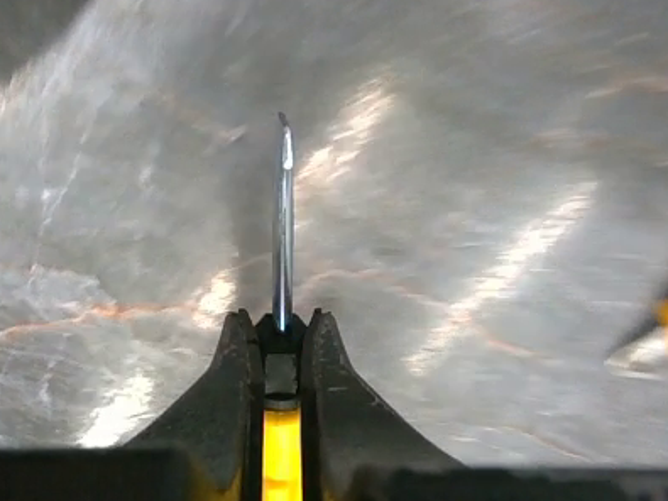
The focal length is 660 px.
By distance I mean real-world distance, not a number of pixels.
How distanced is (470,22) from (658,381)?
15.2 centimetres

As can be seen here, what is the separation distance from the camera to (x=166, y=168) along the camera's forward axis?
0.575 ft

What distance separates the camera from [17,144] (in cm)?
16.6

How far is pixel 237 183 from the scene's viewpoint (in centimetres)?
18.0

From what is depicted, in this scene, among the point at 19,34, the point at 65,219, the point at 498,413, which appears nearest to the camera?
the point at 19,34

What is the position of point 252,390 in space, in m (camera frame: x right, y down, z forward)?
(-0.012, 0.021, 0.100)

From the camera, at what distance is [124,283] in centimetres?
19.0

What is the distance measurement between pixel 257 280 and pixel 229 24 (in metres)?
0.07

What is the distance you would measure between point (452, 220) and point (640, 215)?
0.06m

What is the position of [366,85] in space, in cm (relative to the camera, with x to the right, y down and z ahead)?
(0.8, -4.3, 17.2)

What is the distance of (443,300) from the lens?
0.21 meters

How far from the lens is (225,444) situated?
0.08 meters

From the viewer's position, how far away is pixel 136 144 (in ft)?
0.56

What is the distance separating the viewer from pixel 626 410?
24.8 cm

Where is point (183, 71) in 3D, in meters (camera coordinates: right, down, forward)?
(-0.038, -0.045, 0.163)

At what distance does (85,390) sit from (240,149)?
9.5 cm

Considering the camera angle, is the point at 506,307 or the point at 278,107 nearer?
the point at 278,107

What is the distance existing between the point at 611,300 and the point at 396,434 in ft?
0.52

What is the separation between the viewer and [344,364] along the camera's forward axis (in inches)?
4.52

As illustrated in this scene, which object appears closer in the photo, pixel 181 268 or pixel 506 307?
pixel 181 268

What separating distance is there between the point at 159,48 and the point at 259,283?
0.240 ft

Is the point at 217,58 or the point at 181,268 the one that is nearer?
the point at 217,58

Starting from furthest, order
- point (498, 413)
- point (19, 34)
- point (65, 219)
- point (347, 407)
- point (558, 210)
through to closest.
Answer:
1. point (498, 413)
2. point (558, 210)
3. point (65, 219)
4. point (19, 34)
5. point (347, 407)
